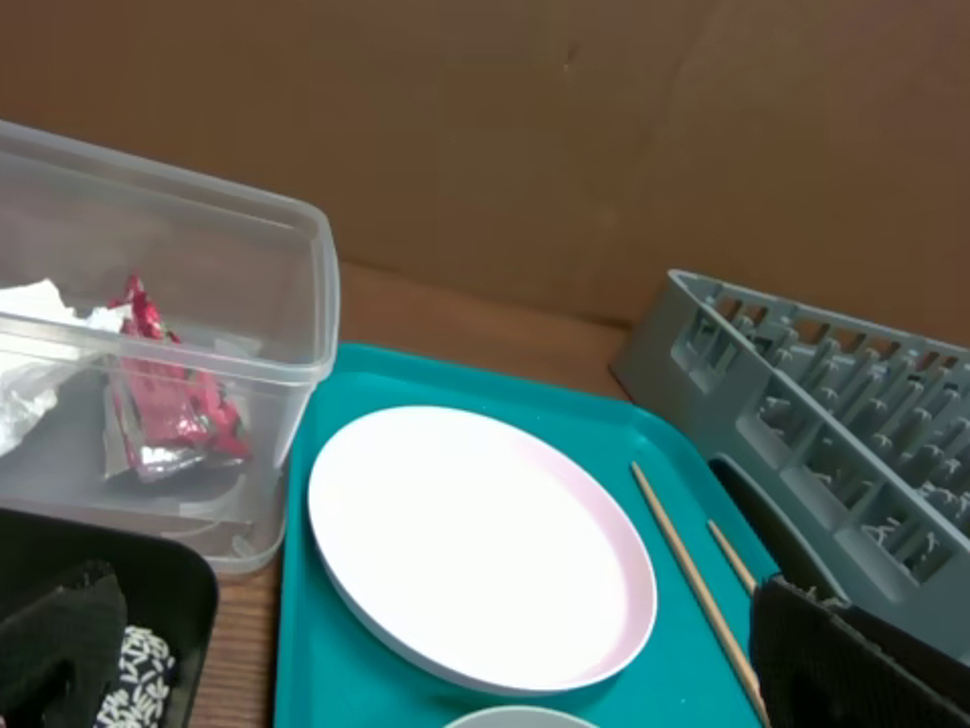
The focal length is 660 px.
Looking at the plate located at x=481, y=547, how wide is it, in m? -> roughly 0.183 m
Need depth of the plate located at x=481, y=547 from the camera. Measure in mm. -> roughly 347 mm
